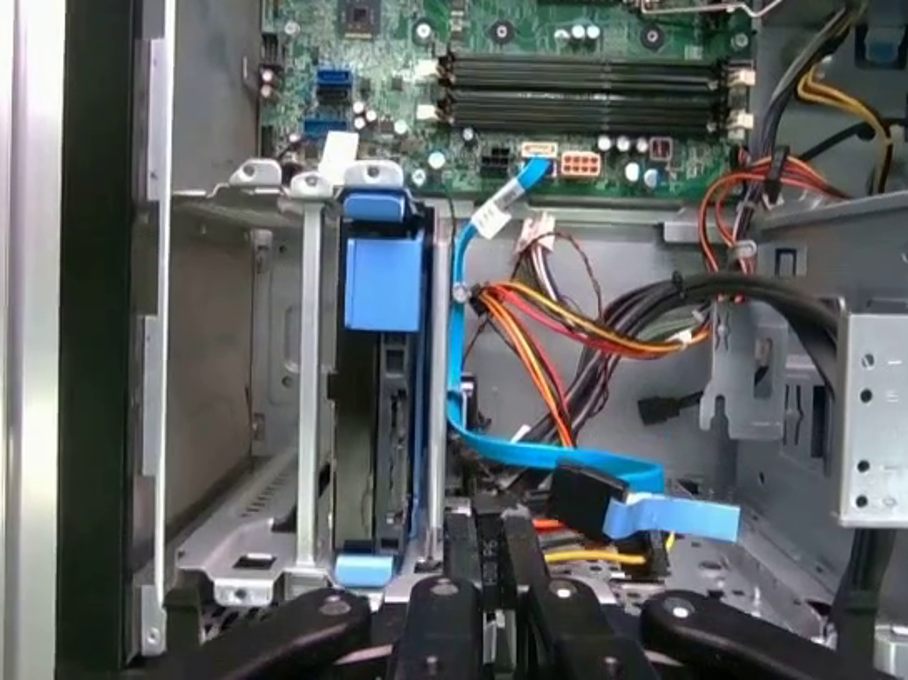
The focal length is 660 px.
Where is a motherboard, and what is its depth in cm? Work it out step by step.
Location: (460, 22)
Opposite edges: (264, 42), (752, 42)
Span in the image = 752 - 264 = 488 px
True span ≈ 24.2 cm
Distance from the camera = focal length × true span / span in the image = 660 × 24.2 / 488 = 32.7 cm
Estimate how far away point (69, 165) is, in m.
0.175
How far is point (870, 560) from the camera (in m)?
0.201
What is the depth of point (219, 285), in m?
0.293
